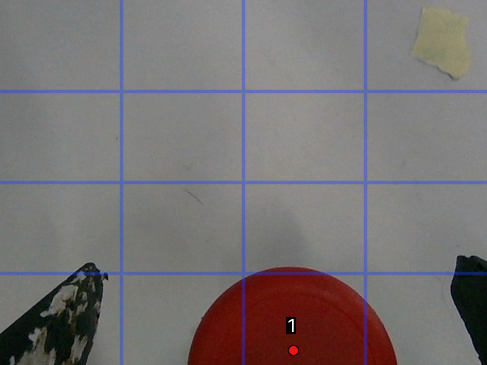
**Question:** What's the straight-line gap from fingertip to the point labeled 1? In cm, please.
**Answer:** 2.8 cm

